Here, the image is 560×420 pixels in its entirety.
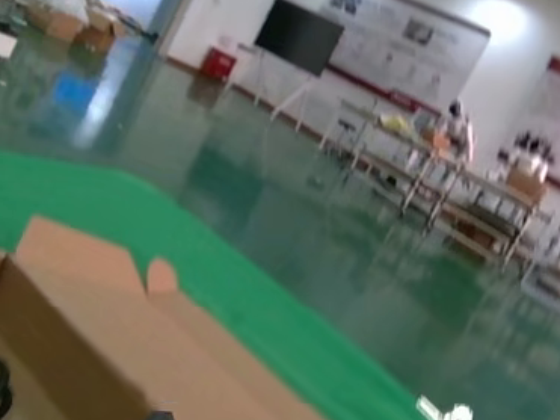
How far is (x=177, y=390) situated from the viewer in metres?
0.454

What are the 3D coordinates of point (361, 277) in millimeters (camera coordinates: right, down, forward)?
(480, 392, 3449)

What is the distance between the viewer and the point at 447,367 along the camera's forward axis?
274.8 centimetres

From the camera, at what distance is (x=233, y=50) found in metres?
7.490

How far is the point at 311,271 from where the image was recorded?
322.9 centimetres

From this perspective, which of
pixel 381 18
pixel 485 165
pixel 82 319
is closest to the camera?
pixel 82 319

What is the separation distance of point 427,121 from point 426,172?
3.162ft

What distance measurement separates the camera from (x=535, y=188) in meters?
4.954

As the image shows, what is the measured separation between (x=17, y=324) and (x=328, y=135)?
6.210 metres

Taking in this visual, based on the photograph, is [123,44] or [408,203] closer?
[408,203]

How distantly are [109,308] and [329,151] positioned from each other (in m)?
6.042

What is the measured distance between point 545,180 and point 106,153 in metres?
3.921

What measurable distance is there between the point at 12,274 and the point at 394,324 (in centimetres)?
268.2

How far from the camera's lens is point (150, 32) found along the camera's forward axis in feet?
23.917

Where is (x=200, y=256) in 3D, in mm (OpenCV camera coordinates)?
(-102, 59, 794)

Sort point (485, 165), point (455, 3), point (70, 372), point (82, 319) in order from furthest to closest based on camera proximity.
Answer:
point (455, 3) → point (485, 165) → point (82, 319) → point (70, 372)

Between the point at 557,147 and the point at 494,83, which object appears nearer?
the point at 557,147

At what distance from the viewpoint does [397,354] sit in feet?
8.794

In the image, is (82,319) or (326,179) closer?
(82,319)

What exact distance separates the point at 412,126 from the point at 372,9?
1.772 metres

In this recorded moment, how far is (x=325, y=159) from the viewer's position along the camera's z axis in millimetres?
6146

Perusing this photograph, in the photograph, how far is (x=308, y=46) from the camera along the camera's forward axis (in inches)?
274.55

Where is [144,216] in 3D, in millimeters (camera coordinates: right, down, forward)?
(-180, 8, 829)
